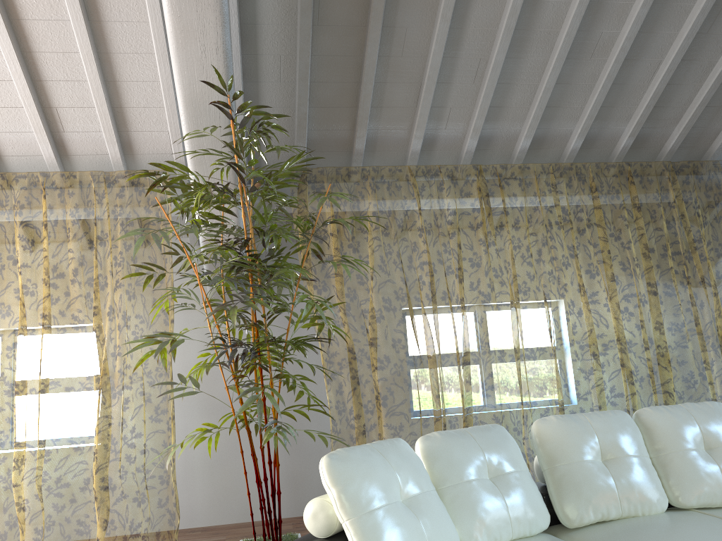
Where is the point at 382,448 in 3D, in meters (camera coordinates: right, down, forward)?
(0.07, 0.62, 2.17)

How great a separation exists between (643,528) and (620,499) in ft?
0.57

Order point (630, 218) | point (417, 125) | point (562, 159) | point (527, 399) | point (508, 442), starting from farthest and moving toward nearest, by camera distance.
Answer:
1. point (630, 218)
2. point (527, 399)
3. point (562, 159)
4. point (417, 125)
5. point (508, 442)

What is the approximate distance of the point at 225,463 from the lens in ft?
16.1

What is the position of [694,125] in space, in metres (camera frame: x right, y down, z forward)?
(2.64, -1.14, 4.94)

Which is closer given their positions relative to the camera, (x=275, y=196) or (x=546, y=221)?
(x=275, y=196)

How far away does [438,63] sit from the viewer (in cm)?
408

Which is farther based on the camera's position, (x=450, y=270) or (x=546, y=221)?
(x=450, y=270)

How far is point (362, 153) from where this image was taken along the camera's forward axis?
4.62 meters

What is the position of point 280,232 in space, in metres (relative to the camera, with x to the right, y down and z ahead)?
(-0.38, -0.18, 2.97)

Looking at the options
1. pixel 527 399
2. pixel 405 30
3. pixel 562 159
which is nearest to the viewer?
pixel 405 30

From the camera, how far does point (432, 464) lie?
2.32m

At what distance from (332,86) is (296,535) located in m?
2.77

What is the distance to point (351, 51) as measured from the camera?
3.99 metres

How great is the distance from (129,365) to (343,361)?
11.2ft

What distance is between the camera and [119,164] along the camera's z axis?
14.4 feet

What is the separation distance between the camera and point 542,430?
8.43 ft

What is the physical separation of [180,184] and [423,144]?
2167mm

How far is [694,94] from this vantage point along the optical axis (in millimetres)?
4678

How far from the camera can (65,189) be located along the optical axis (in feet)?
37.1

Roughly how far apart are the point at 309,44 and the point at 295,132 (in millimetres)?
703

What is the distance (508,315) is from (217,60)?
769 cm

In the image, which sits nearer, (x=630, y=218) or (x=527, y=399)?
(x=527, y=399)
